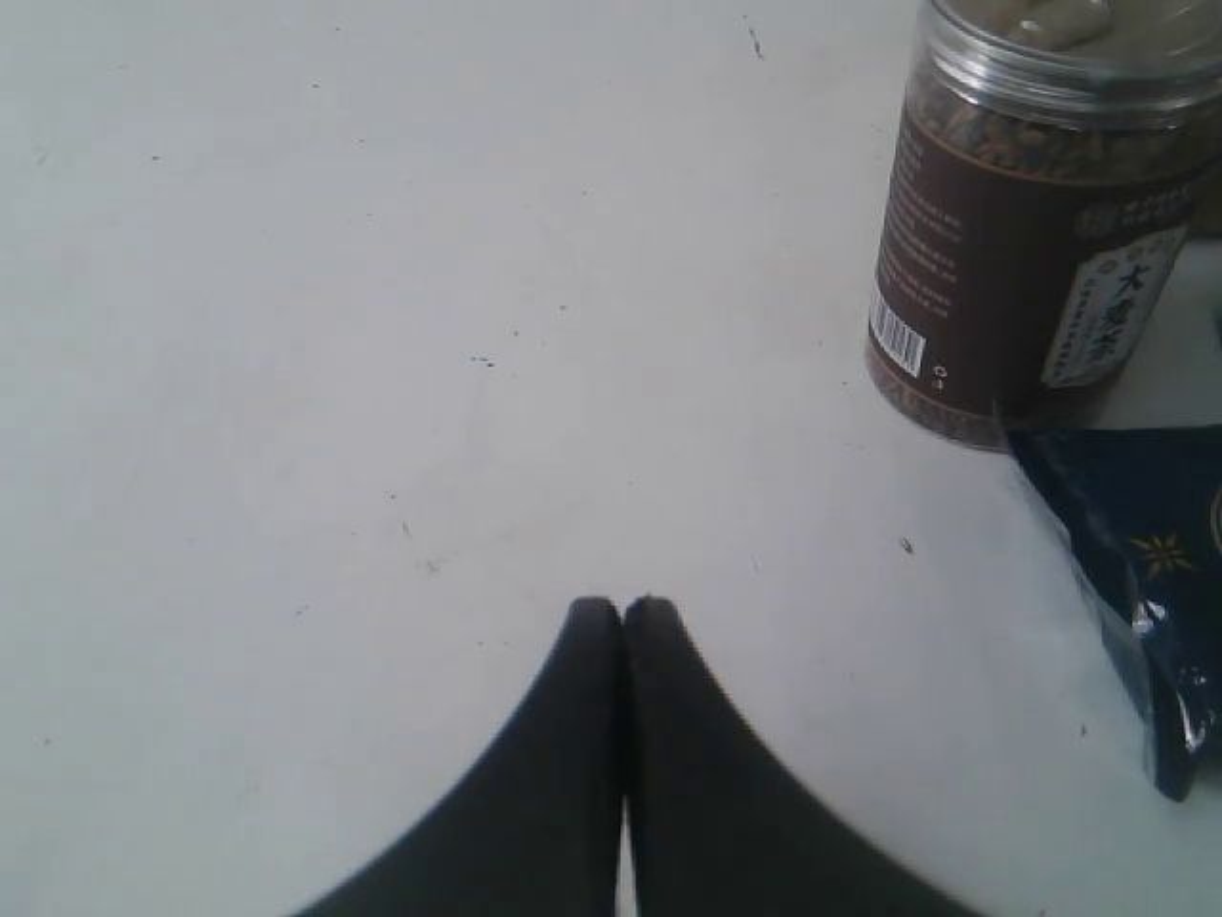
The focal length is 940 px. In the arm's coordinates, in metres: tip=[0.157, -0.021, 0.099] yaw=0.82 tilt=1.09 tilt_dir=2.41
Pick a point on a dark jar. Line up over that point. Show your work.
Dark jar: pixel (1039, 230)
Going straight down, the gripper lands at: (636, 909)
Gap right in the image: about 0.095 m
Gap up in the image: about 0.119 m
Image right, in the arm's axes = (cos(yaw), sin(yaw)) = (cos(0.82), sin(0.82)) = (0.682, 0.731)
Image up, in the arm's axes = (-sin(yaw), cos(yaw)) = (-0.731, 0.682)
Move = gap right * image right + gap up * image up = 0.095 * (0.682, 0.731) + 0.119 * (-0.731, 0.682) = (-0.022, 0.151) m
Target = tip + move = (0.157, -0.021) + (-0.022, 0.151) = (0.135, 0.130) m
Distance to move = sqrt((-0.022)^2 + 0.151^2) = 0.153 m
Lined up to begin with (within 0.02 m)? 0.153 >= 0.02, so no
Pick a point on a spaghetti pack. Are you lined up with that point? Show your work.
Spaghetti pack: pixel (1148, 595)
Going straight down, the gripper lands at: (636, 909)
Gap right in the image: about 0.115 m
Gap up in the image: about 0.055 m
Image right, in the arm's axes = (cos(yaw), sin(yaw)) = (cos(0.82), sin(0.82)) = (0.682, 0.731)
Image up, in the arm's axes = (-sin(yaw), cos(yaw)) = (-0.731, 0.682)
Move = gap right * image right + gap up * image up = 0.115 * (0.682, 0.731) + 0.055 * (-0.731, 0.682) = (0.038, 0.122) m
Target = tip + move = (0.157, -0.021) + (0.038, 0.122) = (0.195, 0.101) m
Distance to move = sqrt(0.038^2 + 0.122^2) = 0.128 m
Lined up (within 0.02 m)? 0.128 >= 0.02, so no
